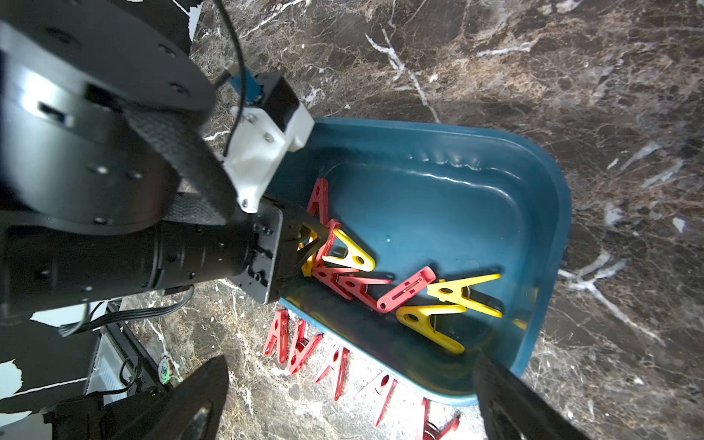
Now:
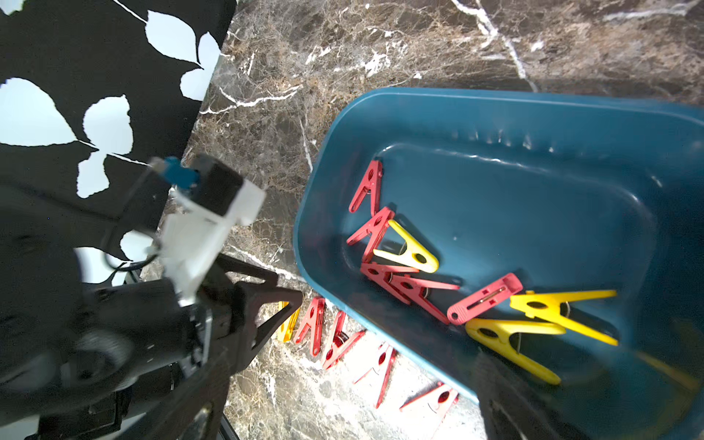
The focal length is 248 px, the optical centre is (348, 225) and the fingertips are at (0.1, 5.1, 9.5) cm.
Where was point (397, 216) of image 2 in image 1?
[341, 225]
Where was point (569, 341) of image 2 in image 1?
[469, 316]
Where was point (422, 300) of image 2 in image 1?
[362, 295]
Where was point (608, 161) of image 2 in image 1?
[487, 171]
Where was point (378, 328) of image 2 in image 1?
[330, 330]
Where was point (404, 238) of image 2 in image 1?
[346, 244]
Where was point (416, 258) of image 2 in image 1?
[356, 260]
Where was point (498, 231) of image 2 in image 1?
[418, 231]
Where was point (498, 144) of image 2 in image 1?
[411, 160]
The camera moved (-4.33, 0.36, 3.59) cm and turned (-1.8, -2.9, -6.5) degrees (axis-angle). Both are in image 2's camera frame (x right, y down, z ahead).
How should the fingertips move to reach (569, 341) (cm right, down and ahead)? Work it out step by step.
Match in image 1: (469, 316)
Lens distortion: small
Without the rotation = (469, 316) rotated by (1.8, 2.9, 6.5) degrees = (472, 323)
Disparity in x = 472 − 569 = -97 px
Pixels from centre = 472 − 348 = 124 px
Depth = (focal length × move right − pixels from centre × move ahead) ÷ disparity = (248 × (-4.33) − 124 × 3.59) ÷ (-97) = (-1073.84 − 445.16) ÷ (-97) = -1519 ÷ (-97) = 15.7 cm
Right of the camera ≈ 14.2 cm
Down from the camera ≈ 6.8 cm
From the fingertips = (right, down, depth) − fingertips = (14.2, 6.8, 15.7) − (0.1, 5.1, 9.5) = (14.1, 1.7, 6.2) cm
Between the fingers? no
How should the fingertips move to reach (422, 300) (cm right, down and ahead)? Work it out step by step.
Match in image 1: (362, 295)
Lens distortion: small
Without the rotation = (362, 295) rotated by (1.8, 2.9, 6.5) degrees = (367, 289)
Disparity in x = 367 − 422 = -55 px
Pixels from centre = 367 − 348 = 19 px
Depth = (focal length × move right − pixels from centre × move ahead) ÷ disparity = (248 × (-4.33) − 19 × 3.59) ÷ (-55) = (-1073.84 − 68.21) ÷ (-55) = -1142.05 ÷ (-55) = 20.8 cm
Right of the camera ≈ 6.2 cm
Down from the camera ≈ 5.8 cm
From the fingertips = (right, down, depth) − fingertips = (6.2, 5.8, 20.8) − (0.1, 5.1, 9.5) = (6.1, 0.7, 11.3) cm
Between the fingers? no
